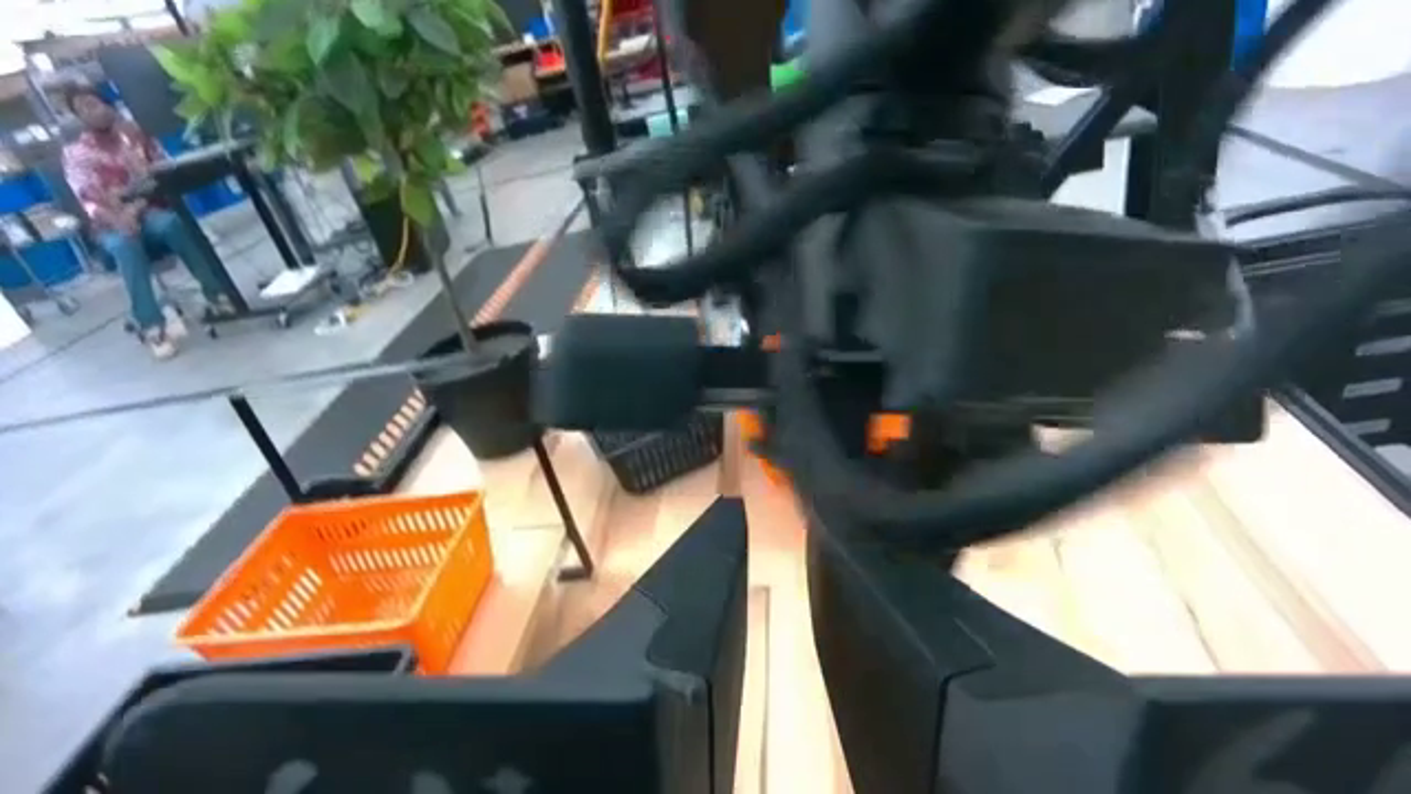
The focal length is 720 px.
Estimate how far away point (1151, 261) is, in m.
0.122
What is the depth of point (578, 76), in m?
0.992
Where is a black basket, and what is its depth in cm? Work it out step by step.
Location: (649, 459)
Edges: (610, 464), (722, 443)
Size in pixels = sqrt((722 - 610)^2 + (464 - 443)^2) = 114 px
Physical size ≈ 9.2 cm
Distance from the camera = focal length * physical size / size in pixels = 720 * 9.2 / 114 = 58.1 cm
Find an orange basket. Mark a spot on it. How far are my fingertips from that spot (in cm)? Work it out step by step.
Where the fingertips would meet: at (778, 528), depth ≈ 11.0 cm
Orange basket: at (360, 574), depth ≈ 48.2 cm
Ahead = object depth - fingertip depth = 48.2 - 11.0 = 37.2 cm
Right of the fingertips ≈ -24.9 cm
Down from the fingertips ≈ 9.7 cm
Distance = sqrt(ahead^2 + right^2 + down^2) = sqrt(37.2^2 + (-24.9)^2 + 9.7^2) = 45.8 cm
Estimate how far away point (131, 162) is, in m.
3.467
